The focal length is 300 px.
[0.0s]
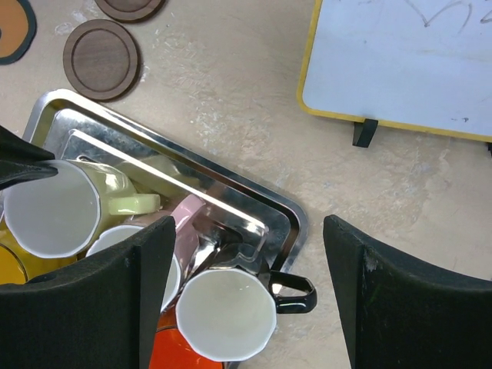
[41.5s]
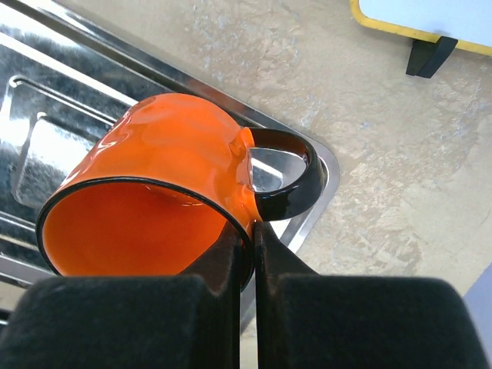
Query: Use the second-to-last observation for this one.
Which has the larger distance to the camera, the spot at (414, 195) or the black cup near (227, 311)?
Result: spot at (414, 195)
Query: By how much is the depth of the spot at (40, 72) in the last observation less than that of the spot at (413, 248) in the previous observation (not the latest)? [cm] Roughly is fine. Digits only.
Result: 11
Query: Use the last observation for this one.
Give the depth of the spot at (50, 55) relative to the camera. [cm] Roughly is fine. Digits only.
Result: 23
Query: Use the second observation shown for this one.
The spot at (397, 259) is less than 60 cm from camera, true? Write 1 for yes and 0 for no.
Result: 1
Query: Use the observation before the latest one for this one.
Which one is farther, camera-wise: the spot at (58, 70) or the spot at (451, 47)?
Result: spot at (58, 70)
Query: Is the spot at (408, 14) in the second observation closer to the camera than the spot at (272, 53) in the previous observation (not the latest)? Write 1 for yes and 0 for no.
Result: 1
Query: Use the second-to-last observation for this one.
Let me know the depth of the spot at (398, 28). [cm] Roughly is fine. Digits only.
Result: 25
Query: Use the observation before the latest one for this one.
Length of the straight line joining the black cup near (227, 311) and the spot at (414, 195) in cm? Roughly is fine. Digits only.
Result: 24
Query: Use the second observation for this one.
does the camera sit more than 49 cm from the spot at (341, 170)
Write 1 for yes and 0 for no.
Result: 0
